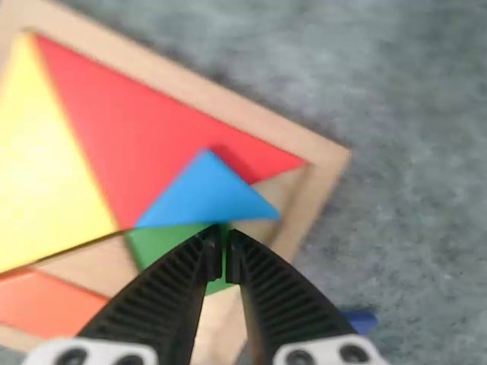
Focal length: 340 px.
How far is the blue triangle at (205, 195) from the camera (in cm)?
12.6
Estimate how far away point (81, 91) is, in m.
0.114
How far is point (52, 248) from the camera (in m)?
0.129
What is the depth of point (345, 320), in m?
0.085
